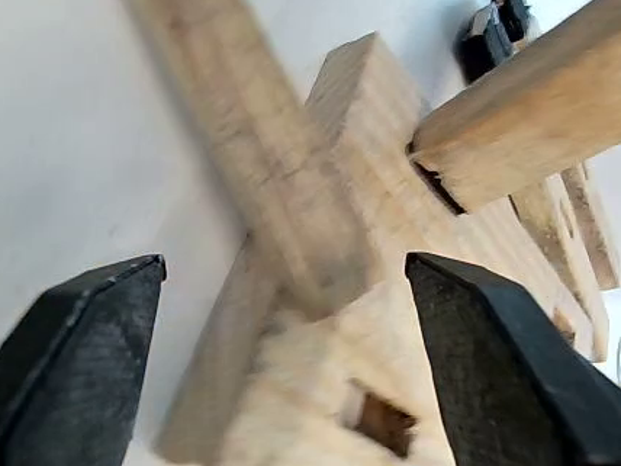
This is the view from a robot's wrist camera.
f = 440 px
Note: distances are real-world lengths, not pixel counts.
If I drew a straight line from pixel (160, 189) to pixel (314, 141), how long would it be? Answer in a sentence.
A straight line from pixel (160, 189) to pixel (314, 141) would be 0.042 m long.
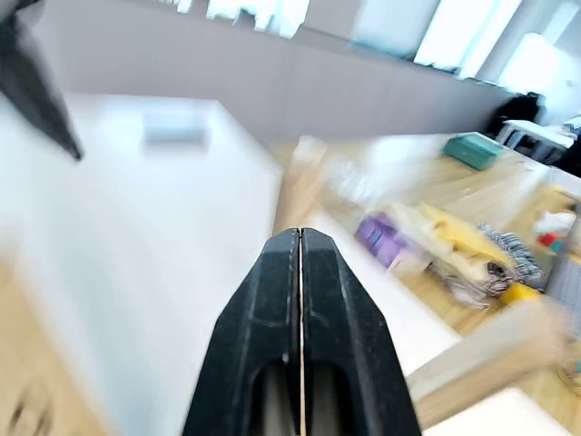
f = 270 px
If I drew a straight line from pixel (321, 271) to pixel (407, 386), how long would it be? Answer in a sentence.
A straight line from pixel (321, 271) to pixel (407, 386) would be 0.029 m long.
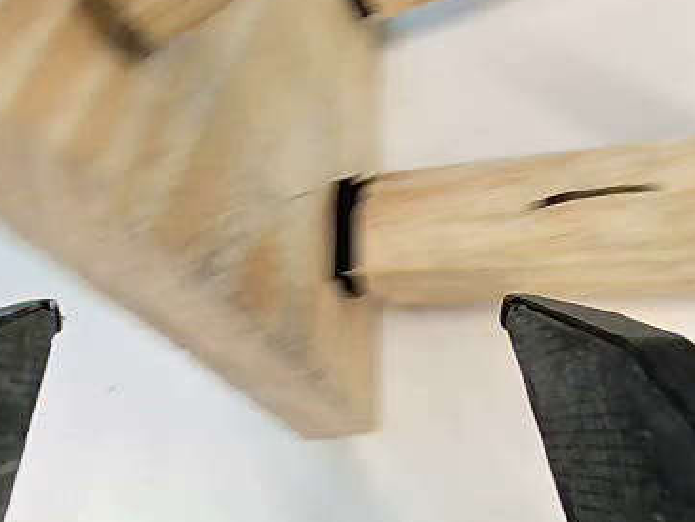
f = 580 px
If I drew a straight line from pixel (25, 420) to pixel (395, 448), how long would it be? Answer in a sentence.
A straight line from pixel (25, 420) to pixel (395, 448) would be 0.100 m long.
